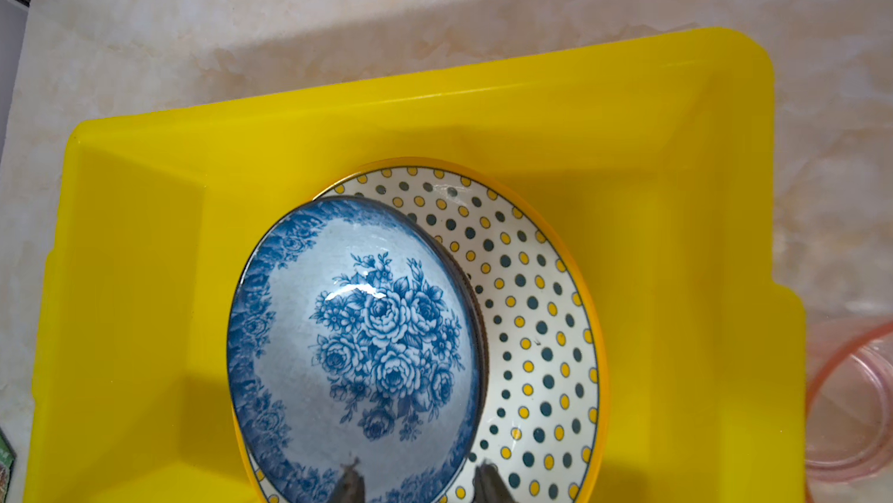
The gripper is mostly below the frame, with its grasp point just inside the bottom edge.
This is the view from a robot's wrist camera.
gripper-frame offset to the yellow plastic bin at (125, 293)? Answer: Left 8.0 inches, then down 2.3 inches, then forward 7.2 inches
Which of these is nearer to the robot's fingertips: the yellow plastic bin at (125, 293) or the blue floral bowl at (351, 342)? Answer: The blue floral bowl
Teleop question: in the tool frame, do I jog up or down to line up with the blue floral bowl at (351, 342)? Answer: Down
